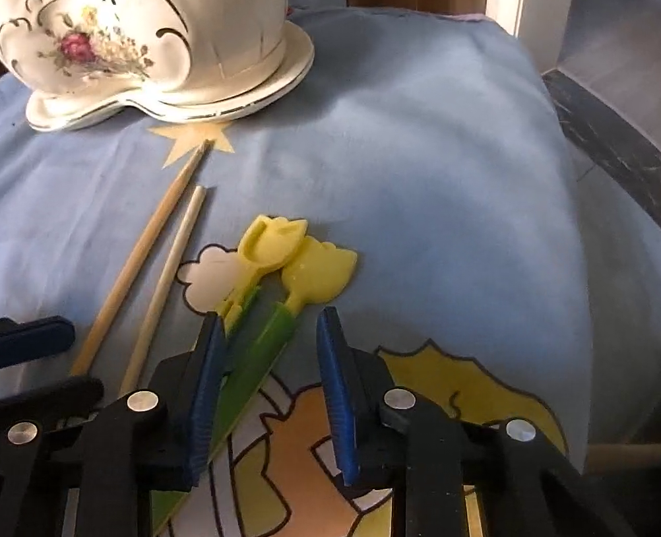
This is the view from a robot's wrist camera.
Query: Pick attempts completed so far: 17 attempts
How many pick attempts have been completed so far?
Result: A total of 17 attempts have been completed.
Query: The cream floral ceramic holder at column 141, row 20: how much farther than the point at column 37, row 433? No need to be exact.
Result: 6 cm.
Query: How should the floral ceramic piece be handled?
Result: Gently, to avoid chipping it.
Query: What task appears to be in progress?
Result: The gripper appears to be reaching for the green-handled utensils with yellow ends.
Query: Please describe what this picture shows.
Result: A black gripper with blue pads is positioned over a cartoon-print cloth on which lie two utensils with yellow tulip-shaped ends, two slender sticks and a floral ceramic piece.
